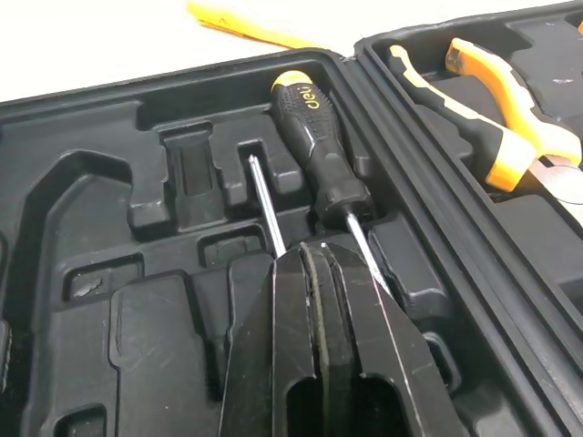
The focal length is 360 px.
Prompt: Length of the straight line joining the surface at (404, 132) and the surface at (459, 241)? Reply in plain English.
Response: Straight line: 2.0 inches.

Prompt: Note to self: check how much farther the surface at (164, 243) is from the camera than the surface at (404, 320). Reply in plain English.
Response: Roughly 2.4 inches farther from the camera.

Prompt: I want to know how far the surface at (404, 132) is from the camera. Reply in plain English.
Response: 5.4 inches from the camera.

